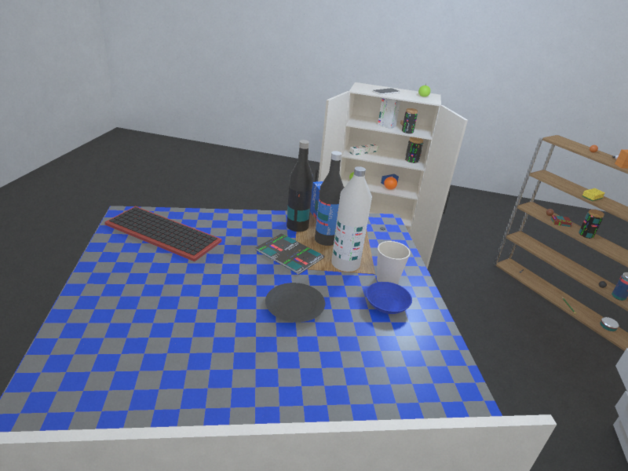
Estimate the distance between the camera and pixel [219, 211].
159 cm
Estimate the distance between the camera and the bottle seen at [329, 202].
138 cm
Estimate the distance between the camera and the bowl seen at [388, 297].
126 cm
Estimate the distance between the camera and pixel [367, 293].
124 cm
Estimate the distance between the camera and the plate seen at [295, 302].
121 cm
